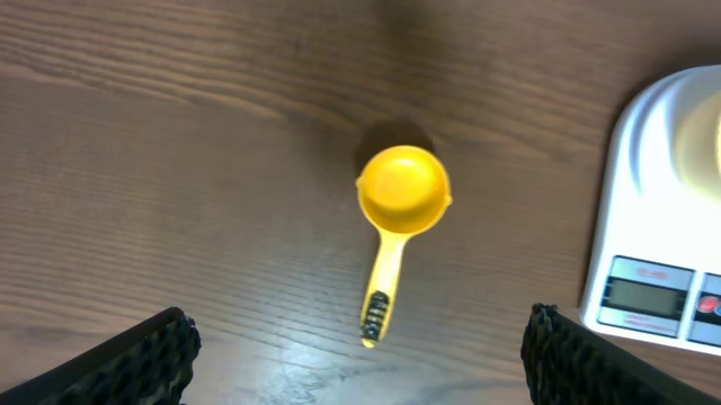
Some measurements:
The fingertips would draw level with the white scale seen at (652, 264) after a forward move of 6.1 inches.
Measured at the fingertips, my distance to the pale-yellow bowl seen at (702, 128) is 10.7 inches.
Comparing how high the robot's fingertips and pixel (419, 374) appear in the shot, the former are higher.
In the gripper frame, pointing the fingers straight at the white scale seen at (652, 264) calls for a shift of 8.7 inches right and 3.6 inches down.
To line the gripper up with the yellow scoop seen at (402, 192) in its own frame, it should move 1.2 inches right and 1.8 inches down.
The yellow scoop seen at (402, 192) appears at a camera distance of 11.3 inches.
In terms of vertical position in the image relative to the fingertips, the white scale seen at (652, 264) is further up.
